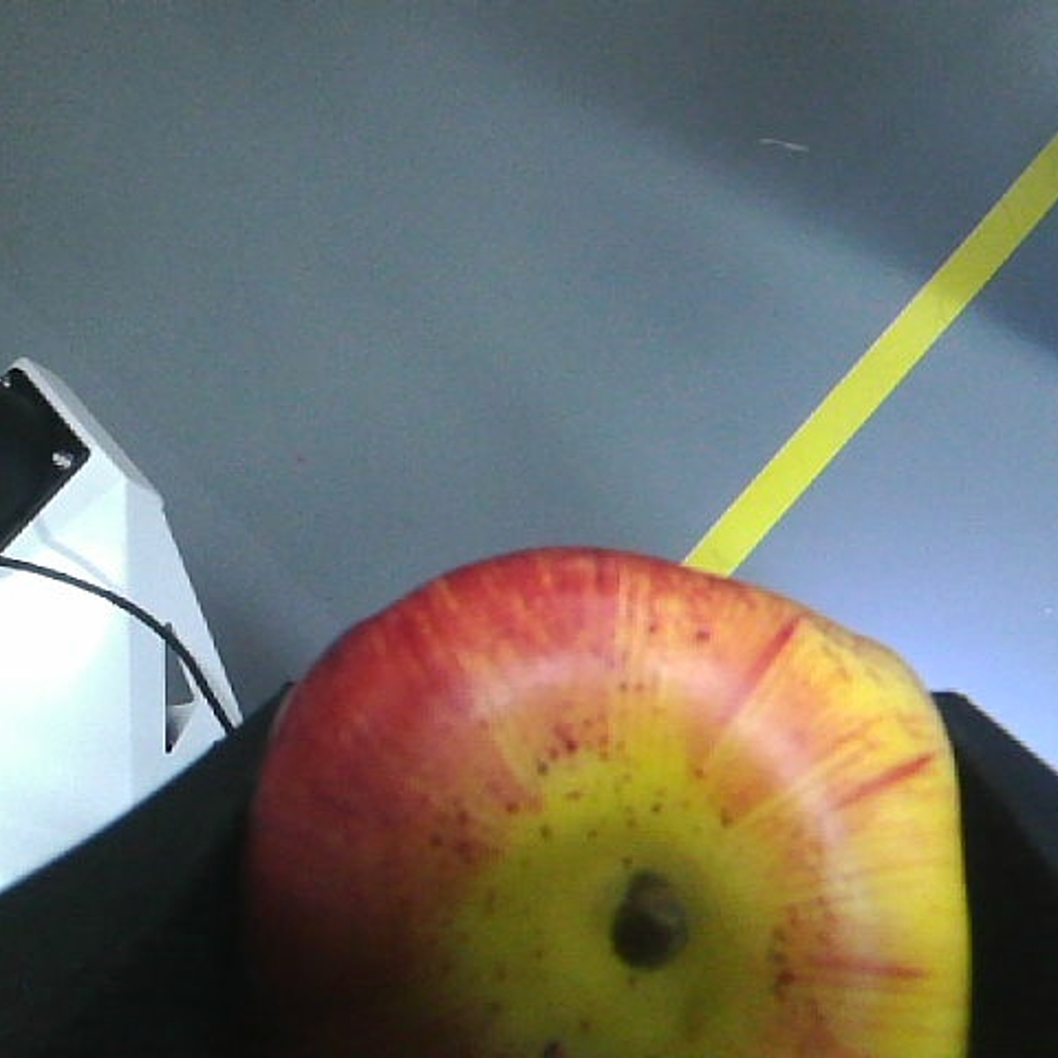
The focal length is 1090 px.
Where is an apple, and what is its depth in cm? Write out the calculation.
Location: (596, 803)
Endpoints: (254, 803), (955, 803)
Size in pixels = 955 - 254 = 701 px
Actual size ≈ 6.1 cm
Distance = focal length * actual size / size in pixels = 1090 * 6.1 / 701 = 9.5 cm
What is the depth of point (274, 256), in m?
1.651
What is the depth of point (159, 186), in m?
1.806
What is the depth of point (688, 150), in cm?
147.7
